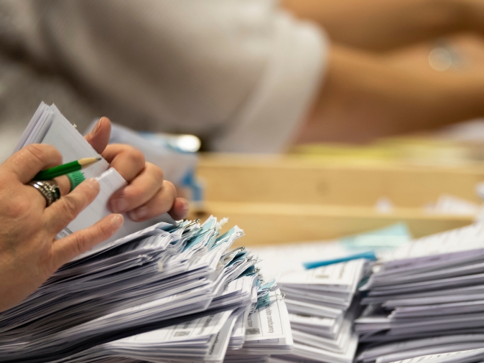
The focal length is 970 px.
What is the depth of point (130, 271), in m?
0.747
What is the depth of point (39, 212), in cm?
70.4
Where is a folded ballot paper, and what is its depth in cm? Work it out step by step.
Position in the image: (79, 150)
Edge pixels: (36, 110), (131, 232)
Span in pixels = sqrt((131 - 36)^2 + (232 - 110)^2) = 155 px
Actual span: about 12.0 cm
Distance from the camera = focal length * actual span / span in pixels = 970 * 12.0 / 155 = 75.1 cm
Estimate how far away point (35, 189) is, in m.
0.713
